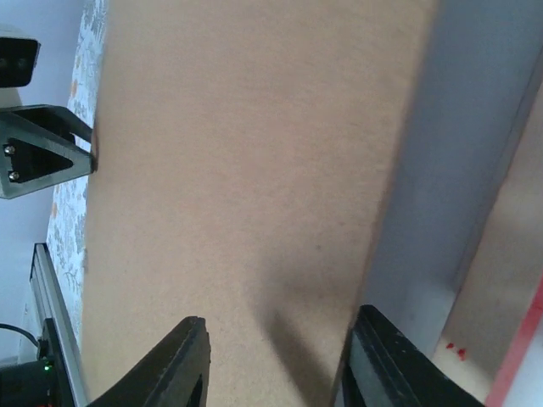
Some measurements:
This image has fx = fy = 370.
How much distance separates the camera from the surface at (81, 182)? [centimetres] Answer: 48.1
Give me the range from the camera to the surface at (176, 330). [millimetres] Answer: 79
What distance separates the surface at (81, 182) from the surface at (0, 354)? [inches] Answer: 20.6
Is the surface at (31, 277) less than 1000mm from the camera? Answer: yes
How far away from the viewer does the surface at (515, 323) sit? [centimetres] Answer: 10.4
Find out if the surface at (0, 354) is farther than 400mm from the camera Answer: yes
